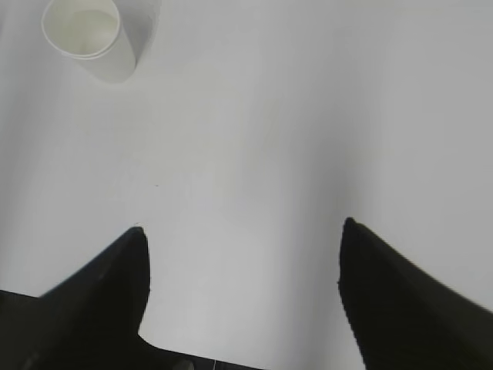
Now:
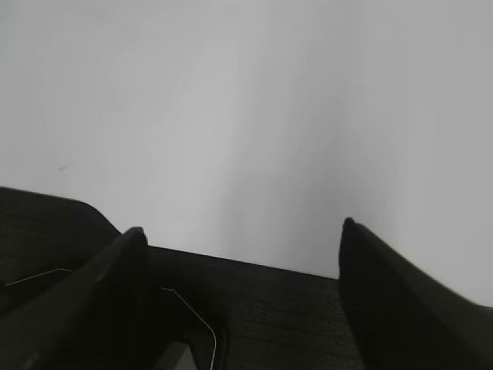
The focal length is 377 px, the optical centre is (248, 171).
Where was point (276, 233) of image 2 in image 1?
[260, 337]
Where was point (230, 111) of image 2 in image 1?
[226, 236]
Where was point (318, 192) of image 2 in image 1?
[294, 304]
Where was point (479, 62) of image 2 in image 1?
[425, 196]
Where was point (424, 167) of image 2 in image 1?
hidden
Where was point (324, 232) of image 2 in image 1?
[297, 337]
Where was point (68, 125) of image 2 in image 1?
[101, 248]
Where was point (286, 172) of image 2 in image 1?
[270, 287]
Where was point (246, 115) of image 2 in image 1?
[239, 239]
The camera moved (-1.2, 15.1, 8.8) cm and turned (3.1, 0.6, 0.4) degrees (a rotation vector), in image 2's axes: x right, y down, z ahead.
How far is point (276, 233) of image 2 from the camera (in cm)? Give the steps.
In image 1: (260, 337)
Lens distortion: small
Corrected for the turn = (260, 337) rotated by (-3.1, -0.6, -0.4) degrees = (258, 362)
Parallax in y = 362 - 233 = 129 px
Pixels from centre = 362 - 171 = 191 px
Depth = (focal length × move down - pixels from centre × move ahead) / parallax = (377 × 15.1 - 191 × 8.8) / 129 = (5692.7 - 1680.8) / 129 = 4011.9 / 129 = 31.1 cm
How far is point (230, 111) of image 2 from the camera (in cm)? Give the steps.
In image 1: (226, 236)
Lens distortion: small
Corrected for the turn = (226, 236) rotated by (-3.1, -0.6, -0.4) degrees = (222, 257)
Parallax in y = 257 - 111 = 146 px
Pixels from centre = 257 - 171 = 86 px
Depth = (focal length × move down - pixels from centre × move ahead) / parallax = (377 × 15.1 - 86 × 8.8) / 146 = (5692.7 - 756.8) / 146 = 4935.9 / 146 = 33.8 cm
